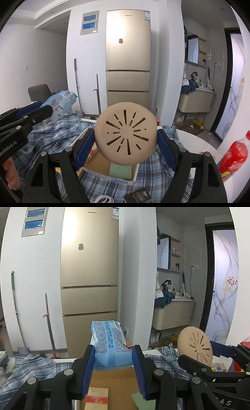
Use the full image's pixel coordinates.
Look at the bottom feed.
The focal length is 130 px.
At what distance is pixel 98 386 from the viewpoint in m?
0.322

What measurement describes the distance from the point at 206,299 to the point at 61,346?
231.8 cm

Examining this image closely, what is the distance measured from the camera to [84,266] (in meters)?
0.994

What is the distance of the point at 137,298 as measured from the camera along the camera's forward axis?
1.380 meters

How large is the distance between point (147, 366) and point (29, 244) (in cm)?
175.1

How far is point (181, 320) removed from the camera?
1745 millimetres

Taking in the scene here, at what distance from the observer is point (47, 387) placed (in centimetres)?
5.4

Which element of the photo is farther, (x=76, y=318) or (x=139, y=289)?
(x=139, y=289)

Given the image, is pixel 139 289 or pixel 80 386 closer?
pixel 80 386

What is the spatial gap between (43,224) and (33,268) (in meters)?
0.598

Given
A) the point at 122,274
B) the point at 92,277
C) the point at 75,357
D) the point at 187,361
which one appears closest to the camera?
the point at 187,361

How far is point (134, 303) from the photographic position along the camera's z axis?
1.446m

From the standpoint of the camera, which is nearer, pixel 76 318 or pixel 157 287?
pixel 76 318

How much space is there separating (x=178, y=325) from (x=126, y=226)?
155.8 cm

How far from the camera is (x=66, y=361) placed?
16.50 inches

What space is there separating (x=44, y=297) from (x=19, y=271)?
0.503 meters

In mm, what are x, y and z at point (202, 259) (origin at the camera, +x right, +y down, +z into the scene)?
(1301, -818, 1703)

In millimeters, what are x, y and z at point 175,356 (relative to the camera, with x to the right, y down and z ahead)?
(214, 196, 467)

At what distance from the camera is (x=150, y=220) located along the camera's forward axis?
3.928 feet

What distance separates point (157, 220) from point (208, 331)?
1.993 m

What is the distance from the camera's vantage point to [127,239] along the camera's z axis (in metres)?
1.456

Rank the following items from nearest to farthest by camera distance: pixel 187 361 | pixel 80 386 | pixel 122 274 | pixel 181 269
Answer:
pixel 80 386 < pixel 187 361 < pixel 122 274 < pixel 181 269

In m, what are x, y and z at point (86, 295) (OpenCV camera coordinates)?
(-0.331, -0.121, 1.063)
